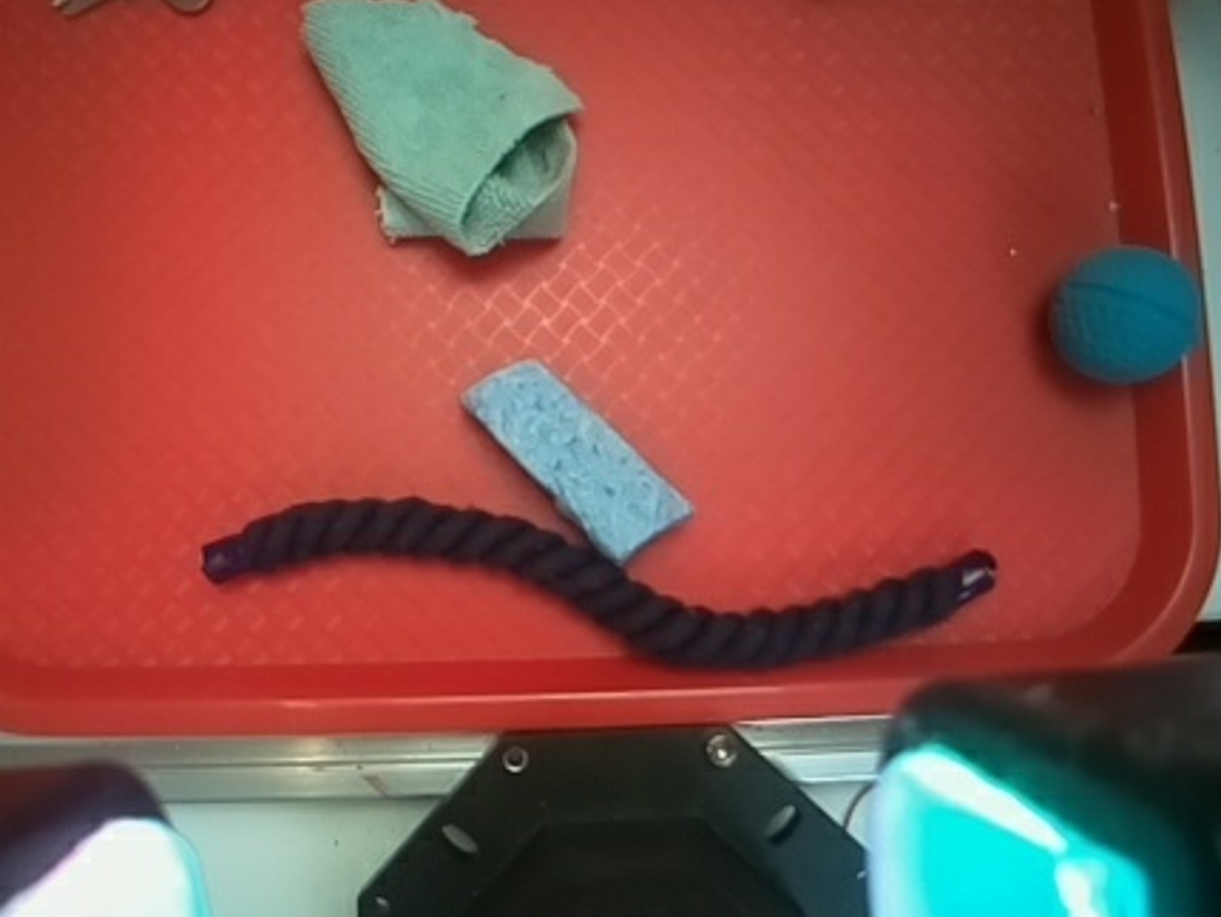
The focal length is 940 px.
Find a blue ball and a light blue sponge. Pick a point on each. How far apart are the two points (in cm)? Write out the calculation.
Blue ball: at (1125, 316), depth ~ 28.6 cm
Light blue sponge: at (577, 455), depth ~ 29.7 cm
Gap across the image ~ 17.7 cm
Depth gap = 29.7 - 28.6 = 1.1 cm
Distance = sqrt(gap across the image**2 + depth gap**2) = sqrt(17.7**2 + 1.1**2) = 17.7 cm
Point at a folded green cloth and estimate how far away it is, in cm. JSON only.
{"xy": [450, 123], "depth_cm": 29.2}
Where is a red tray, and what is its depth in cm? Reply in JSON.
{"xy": [112, 361], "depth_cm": 30.9}
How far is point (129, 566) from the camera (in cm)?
30.5
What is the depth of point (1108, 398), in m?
0.313
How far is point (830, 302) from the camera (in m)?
0.314
